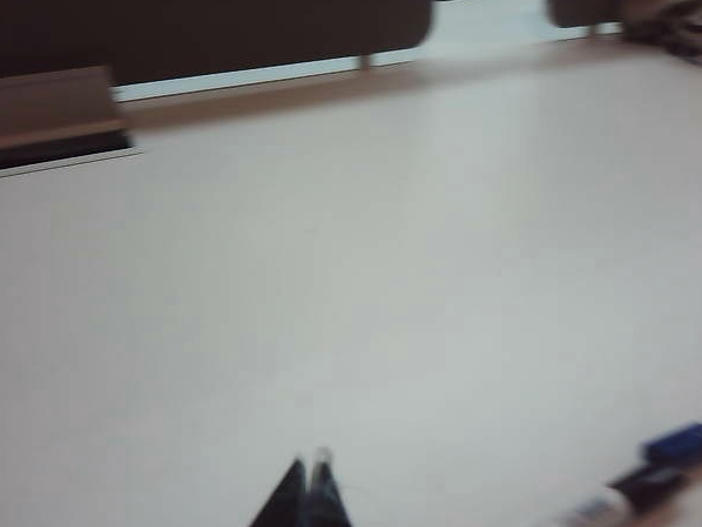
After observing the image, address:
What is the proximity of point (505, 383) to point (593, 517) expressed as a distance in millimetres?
80

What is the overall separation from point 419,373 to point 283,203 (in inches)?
8.10

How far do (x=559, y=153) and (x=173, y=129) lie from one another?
388mm

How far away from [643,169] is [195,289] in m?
0.395

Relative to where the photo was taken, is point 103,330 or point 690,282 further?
point 690,282

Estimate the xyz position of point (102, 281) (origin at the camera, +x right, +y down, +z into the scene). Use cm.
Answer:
(-16.2, 1.2, 35.2)

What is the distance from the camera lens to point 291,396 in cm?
27.1

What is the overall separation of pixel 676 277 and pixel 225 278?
0.293 metres

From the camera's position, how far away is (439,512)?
0.719 ft

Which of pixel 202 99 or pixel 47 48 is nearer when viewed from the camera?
pixel 47 48

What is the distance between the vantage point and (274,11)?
0.623 m

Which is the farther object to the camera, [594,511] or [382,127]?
[382,127]

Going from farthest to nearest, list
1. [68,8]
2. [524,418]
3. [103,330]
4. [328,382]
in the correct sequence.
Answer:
[68,8], [103,330], [328,382], [524,418]

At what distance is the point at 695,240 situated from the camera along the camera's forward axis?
1.247ft

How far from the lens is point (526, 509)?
219mm

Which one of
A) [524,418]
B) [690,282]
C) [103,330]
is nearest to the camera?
[524,418]

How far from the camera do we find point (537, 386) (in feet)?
0.892

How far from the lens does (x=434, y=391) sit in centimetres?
27.1

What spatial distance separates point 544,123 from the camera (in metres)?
0.561

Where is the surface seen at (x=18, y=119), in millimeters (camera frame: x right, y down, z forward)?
(-334, -145, 546)

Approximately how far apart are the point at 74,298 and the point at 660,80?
70.5 cm

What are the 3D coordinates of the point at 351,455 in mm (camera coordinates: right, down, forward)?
(0, 87, 241)

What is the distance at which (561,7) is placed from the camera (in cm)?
79.3
